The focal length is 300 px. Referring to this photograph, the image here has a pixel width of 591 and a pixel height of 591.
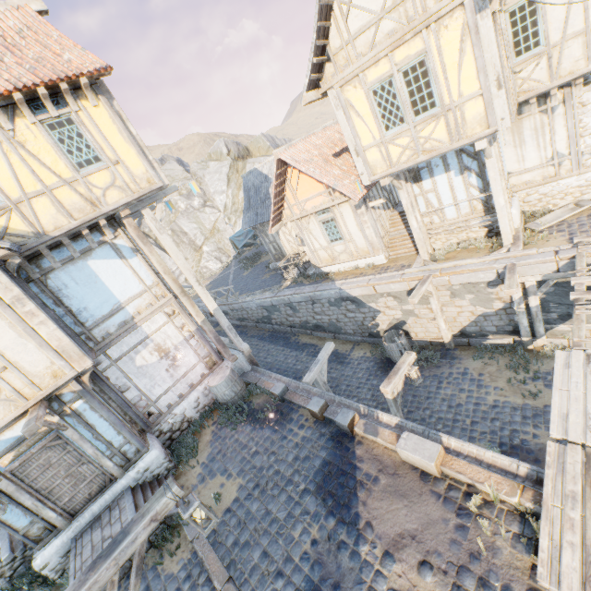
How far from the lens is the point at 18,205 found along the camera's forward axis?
6965 millimetres

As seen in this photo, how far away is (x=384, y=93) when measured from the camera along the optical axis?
8234 millimetres

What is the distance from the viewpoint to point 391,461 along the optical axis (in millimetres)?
5977

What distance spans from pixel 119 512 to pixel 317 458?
5.15 metres

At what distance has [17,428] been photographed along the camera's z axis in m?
6.82

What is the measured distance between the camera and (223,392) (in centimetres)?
954

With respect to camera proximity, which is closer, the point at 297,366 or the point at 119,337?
the point at 119,337

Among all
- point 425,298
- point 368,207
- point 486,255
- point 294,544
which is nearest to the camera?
point 294,544

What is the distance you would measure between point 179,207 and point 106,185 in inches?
1449

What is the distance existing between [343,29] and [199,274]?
1508 inches

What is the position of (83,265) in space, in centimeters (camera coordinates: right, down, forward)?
(-591, -84, 824)

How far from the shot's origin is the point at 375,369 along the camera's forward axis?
12.9 m

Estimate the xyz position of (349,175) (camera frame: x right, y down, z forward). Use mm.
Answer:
(2258, -4999, 12352)

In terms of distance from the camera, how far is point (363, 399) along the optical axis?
38.9 ft

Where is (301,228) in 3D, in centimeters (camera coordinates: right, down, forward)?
(31, -340, 1502)

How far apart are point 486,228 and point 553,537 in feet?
31.7

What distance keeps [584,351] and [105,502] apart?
461 inches

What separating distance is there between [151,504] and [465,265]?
420 inches

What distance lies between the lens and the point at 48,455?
7.14 metres

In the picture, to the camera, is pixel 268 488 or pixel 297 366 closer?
pixel 268 488

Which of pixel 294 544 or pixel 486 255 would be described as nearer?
pixel 294 544

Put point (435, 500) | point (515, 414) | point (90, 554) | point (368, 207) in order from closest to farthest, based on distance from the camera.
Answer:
1. point (435, 500)
2. point (90, 554)
3. point (515, 414)
4. point (368, 207)

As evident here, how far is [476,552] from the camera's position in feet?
14.1
